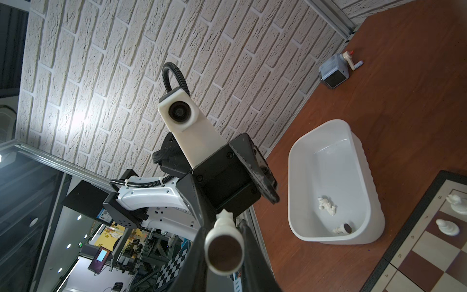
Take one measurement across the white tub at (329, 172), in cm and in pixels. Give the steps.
Real span ≈ 25.1 cm
Opposite edges: (310, 131), (343, 244)
Apparent span = sqrt((343 - 310)^2 + (244 - 131)^2) = 118 px
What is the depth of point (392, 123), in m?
0.333
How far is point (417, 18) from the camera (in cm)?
38.5
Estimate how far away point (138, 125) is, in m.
0.684
